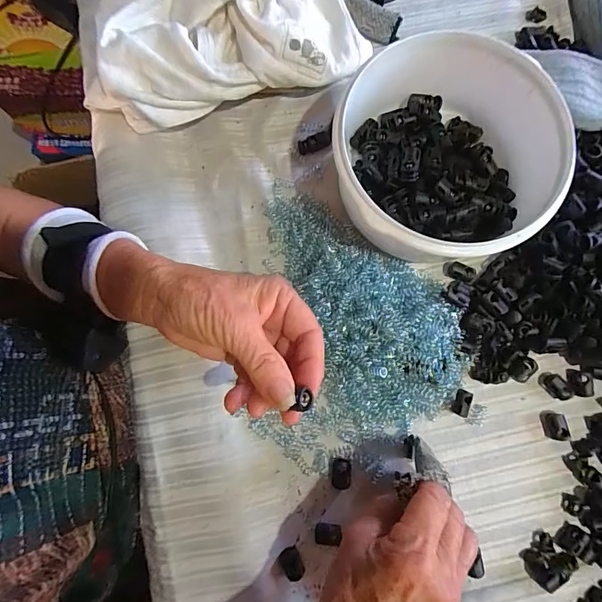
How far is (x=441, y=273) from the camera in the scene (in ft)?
1.065

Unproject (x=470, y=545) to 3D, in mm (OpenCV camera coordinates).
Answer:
(108, 156, 249)

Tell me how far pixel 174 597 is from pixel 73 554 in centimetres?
7.7

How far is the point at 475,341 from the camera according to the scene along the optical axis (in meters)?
0.308

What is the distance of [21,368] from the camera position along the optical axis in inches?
10.54

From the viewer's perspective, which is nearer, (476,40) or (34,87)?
(476,40)

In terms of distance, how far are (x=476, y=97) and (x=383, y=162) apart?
95 mm

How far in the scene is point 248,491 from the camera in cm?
28.9

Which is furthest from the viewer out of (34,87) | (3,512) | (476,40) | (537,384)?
(34,87)

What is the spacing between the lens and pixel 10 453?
0.835 ft

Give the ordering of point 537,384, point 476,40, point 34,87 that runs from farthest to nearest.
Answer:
point 34,87 > point 537,384 > point 476,40

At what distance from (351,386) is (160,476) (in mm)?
158

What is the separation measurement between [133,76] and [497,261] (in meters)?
0.321

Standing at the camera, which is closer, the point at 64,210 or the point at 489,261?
the point at 64,210

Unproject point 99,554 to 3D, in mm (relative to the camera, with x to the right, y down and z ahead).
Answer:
(-174, 218, 335)

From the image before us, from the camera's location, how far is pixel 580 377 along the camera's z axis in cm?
31.2

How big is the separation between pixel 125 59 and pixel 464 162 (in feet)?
0.893

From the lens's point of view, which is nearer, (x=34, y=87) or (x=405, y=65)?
(x=405, y=65)

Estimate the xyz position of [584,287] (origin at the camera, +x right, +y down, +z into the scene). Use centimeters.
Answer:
(21.2, -1.0, 29.1)

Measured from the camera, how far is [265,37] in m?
0.300

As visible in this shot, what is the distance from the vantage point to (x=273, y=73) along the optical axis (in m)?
0.307

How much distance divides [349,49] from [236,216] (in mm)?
172

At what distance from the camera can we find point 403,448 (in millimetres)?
301
